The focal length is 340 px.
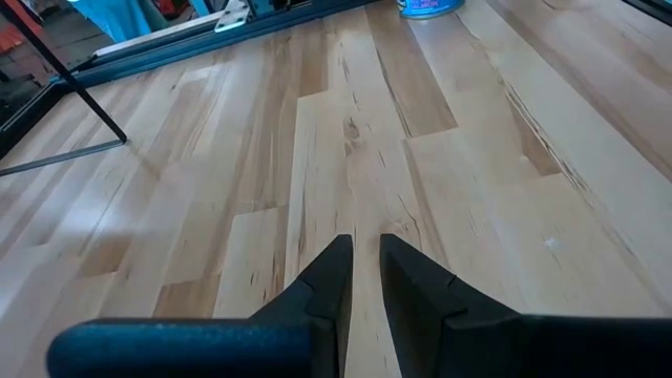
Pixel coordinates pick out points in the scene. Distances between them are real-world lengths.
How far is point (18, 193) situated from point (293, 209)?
1.116ft

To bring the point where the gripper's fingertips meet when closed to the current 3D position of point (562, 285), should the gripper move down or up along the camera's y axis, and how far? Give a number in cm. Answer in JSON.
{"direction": "down", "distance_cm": 2.5}

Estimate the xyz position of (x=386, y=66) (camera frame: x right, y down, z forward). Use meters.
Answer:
(0.049, -0.128, 0.345)

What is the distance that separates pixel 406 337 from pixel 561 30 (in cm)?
34.4

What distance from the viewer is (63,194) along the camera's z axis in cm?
34.1

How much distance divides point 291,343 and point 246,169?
0.267 meters

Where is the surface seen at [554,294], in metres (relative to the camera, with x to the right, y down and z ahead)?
(0.103, 0.048, 0.160)

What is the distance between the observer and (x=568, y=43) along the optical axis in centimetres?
29.0

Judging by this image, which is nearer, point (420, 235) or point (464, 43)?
point (420, 235)

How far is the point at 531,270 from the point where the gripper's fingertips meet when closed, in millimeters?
108

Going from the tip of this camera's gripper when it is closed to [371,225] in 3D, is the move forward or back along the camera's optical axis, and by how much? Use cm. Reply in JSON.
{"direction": "forward", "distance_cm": 10.6}

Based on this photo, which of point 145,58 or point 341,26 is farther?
point 145,58

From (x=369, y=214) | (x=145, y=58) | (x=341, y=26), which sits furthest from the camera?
(x=145, y=58)

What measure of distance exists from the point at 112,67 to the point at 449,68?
517 mm

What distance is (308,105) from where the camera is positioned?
0.332 meters

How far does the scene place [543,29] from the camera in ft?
1.032

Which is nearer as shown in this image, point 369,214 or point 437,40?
point 369,214

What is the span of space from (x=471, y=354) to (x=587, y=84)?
27.9 cm

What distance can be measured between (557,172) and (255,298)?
0.197 metres

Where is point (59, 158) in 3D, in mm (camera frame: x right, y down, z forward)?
(-332, -41, 400)

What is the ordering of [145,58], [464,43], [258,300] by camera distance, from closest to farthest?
1. [258,300]
2. [464,43]
3. [145,58]

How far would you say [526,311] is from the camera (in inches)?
6.22

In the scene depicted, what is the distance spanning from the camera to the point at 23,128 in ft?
1.589

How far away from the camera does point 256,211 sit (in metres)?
0.251

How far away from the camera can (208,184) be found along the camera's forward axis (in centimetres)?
28.9

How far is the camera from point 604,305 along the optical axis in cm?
15.1

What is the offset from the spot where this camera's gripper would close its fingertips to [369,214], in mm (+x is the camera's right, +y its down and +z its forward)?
(10, -4, 112)
